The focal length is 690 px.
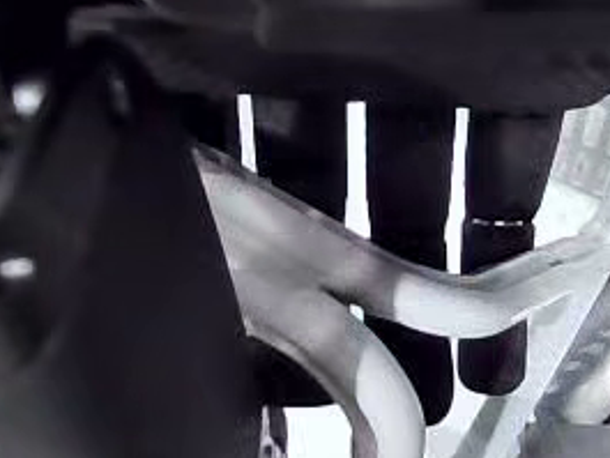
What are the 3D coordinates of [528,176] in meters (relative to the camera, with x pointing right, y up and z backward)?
(0.035, 0.008, -0.106)

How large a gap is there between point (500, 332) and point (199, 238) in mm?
65

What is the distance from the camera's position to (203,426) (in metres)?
0.065

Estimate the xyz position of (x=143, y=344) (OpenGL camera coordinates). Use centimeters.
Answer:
(-1.2, -0.9, -5.7)

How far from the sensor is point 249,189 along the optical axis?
0.085m

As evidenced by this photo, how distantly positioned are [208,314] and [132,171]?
1.6cm

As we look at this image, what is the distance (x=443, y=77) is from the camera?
0.065 meters

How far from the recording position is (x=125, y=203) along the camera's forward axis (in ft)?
0.180

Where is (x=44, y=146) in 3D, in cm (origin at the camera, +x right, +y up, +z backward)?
(-1.7, 0.6, -4.9)

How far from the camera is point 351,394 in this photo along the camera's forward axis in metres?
0.090

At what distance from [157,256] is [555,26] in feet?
0.125

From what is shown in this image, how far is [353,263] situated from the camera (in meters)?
0.089

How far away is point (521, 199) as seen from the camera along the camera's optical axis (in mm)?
110

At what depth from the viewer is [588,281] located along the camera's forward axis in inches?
4.64

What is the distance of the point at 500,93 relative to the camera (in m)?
0.070
